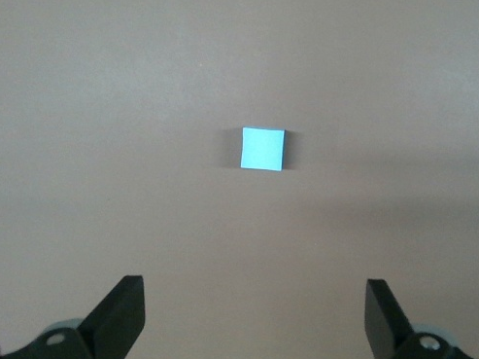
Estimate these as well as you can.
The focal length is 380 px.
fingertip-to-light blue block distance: 40.3cm
